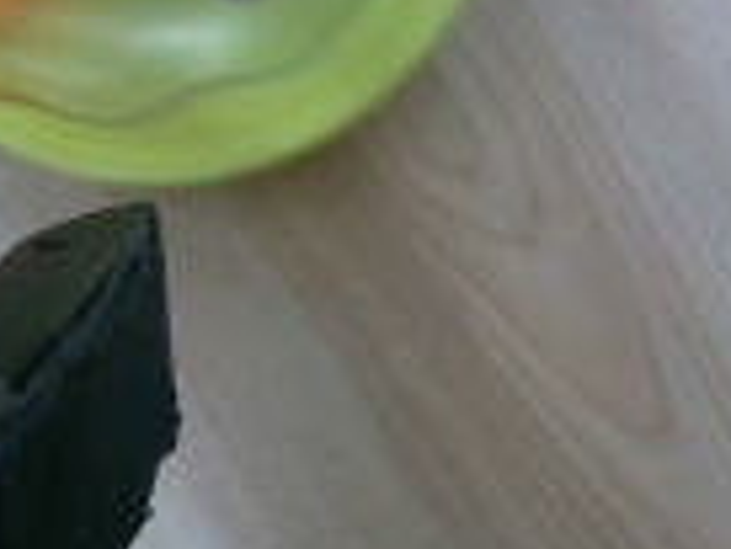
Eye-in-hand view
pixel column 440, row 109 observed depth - 19.5 cm
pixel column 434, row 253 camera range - 19.2 cm
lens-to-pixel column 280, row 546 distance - 18.7 cm
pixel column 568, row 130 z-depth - 19.4 cm
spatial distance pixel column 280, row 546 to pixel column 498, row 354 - 4.6 cm
